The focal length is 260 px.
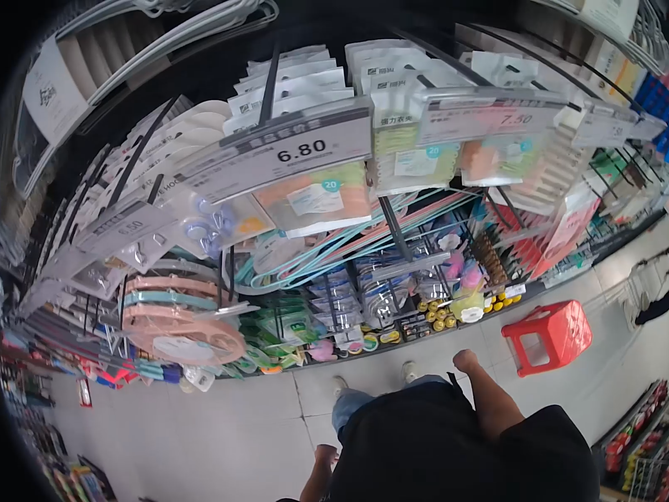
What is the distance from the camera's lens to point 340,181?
250mm

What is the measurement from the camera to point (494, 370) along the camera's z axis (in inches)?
49.88

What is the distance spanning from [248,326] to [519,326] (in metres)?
1.491

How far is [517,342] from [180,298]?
5.274 ft

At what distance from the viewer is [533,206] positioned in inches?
14.31

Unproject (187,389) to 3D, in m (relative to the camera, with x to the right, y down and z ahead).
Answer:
(-0.979, 0.867, 1.272)

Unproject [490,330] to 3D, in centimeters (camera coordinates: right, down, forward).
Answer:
(94.1, 49.5, 130.2)

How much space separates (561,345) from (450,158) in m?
1.287

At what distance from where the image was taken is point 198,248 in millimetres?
295

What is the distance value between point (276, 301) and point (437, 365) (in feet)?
3.461

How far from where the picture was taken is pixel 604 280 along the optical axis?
120.0 cm

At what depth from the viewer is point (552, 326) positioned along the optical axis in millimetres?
880

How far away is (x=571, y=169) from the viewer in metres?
0.270

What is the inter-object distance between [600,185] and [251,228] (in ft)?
2.183

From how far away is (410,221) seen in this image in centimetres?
67.0

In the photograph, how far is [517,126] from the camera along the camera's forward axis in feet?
0.379

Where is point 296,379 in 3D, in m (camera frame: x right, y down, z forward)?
(-0.259, 0.803, 1.469)
